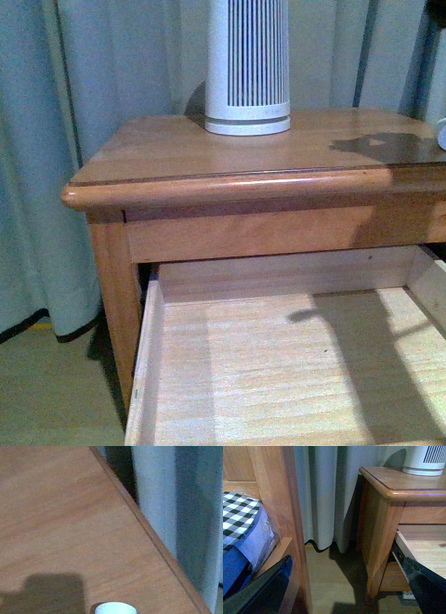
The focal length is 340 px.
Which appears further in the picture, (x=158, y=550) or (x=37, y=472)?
(x=37, y=472)

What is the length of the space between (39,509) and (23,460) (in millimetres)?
89

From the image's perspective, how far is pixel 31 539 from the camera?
0.291m

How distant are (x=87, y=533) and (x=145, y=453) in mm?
149

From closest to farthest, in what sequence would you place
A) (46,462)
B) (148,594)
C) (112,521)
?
1. (148,594)
2. (112,521)
3. (46,462)

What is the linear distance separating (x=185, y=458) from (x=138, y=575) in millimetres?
294

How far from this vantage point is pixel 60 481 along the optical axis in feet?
1.113

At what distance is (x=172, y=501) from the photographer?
57.3cm

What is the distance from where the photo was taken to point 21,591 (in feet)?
0.830

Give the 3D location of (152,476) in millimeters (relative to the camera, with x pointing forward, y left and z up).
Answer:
(415, -47, 63)

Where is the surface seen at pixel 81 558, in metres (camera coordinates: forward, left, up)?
(0.269, 0.024, -0.023)

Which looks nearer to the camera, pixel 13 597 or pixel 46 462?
pixel 13 597

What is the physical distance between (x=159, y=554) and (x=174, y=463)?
11.13 inches

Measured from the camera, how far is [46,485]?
1.110 ft

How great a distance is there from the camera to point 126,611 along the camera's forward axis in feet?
0.670

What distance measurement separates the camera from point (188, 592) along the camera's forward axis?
23.7 centimetres

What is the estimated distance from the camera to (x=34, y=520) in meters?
0.307

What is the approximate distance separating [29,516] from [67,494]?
0.043 m

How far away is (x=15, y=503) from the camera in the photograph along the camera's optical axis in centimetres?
32.7

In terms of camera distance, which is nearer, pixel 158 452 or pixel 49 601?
pixel 49 601

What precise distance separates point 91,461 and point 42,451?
66mm

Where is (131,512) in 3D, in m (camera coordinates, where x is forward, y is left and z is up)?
(0.297, -0.017, 0.015)

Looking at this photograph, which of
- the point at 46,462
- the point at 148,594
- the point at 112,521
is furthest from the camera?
the point at 46,462
